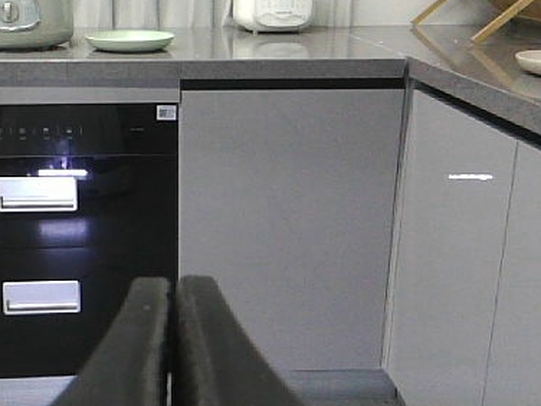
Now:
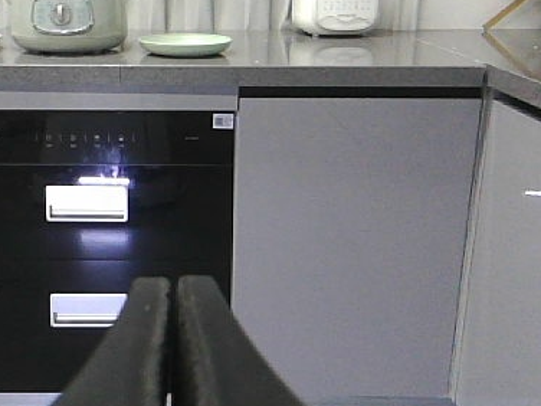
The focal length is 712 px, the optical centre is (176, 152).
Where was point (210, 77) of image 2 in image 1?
[153, 70]
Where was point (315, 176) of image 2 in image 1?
[254, 163]
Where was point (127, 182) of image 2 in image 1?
[80, 173]
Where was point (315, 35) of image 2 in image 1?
[255, 31]
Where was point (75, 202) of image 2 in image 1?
[25, 193]
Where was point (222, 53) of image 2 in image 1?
[165, 49]
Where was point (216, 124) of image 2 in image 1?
[160, 116]
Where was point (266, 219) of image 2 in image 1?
[209, 205]
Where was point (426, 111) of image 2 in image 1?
[355, 101]
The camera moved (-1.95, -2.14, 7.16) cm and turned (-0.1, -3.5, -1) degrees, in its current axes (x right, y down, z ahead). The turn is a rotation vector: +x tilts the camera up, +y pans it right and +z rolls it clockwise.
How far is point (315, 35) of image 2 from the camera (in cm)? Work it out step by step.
In image 1: (255, 31)
Lens distortion: small
With the camera's turn undone = (255, 31) rotated by (0.1, 3.5, 1) degrees = (302, 30)
Disparity in x = 302 - 315 = -13 px
Pixels from centre = 302 - 176 = 126 px
Depth = (focal length * move right - pixels from centre * move ahead) / disparity = (712 * (-1.95) - 126 * 7.16) / (-13) = (-1388.4 - 902.16) / (-13) = -2290.56 / (-13) = 176.2 cm
